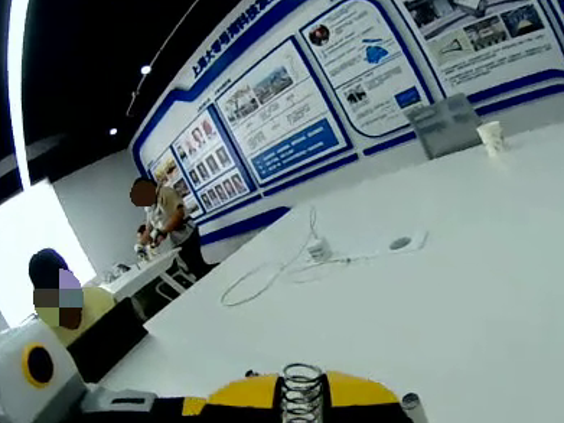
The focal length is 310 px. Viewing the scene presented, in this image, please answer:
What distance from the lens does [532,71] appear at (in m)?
1.279

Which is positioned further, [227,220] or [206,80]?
[227,220]

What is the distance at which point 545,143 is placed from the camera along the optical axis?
1.743ft

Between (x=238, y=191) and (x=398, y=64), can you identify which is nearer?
(x=398, y=64)

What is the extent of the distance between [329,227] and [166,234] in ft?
6.822

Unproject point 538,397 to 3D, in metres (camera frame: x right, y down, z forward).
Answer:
(0.181, 0.130, 0.125)

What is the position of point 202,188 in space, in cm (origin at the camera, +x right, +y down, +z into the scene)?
(-103.7, -30.8, 386.9)

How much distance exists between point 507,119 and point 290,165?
6.321 ft

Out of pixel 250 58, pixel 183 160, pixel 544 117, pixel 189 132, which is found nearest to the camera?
pixel 544 117

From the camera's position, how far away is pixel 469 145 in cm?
152.2

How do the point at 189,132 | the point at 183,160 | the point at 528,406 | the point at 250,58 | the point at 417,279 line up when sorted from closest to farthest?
the point at 528,406
the point at 417,279
the point at 250,58
the point at 189,132
the point at 183,160

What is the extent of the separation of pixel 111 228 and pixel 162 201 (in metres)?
2.355

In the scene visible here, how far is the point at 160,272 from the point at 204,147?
1778 millimetres

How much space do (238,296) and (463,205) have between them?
0.508m

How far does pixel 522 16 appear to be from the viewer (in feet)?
3.740

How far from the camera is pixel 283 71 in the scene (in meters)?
2.424

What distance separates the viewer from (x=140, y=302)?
2.361m

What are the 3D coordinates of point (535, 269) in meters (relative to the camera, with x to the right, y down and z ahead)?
(0.277, 0.059, 0.242)

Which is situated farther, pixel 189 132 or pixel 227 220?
pixel 227 220

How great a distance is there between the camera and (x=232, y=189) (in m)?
3.519

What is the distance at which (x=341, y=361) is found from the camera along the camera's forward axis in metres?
0.297

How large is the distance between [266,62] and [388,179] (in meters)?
2.004

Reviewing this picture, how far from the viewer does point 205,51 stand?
2.808m
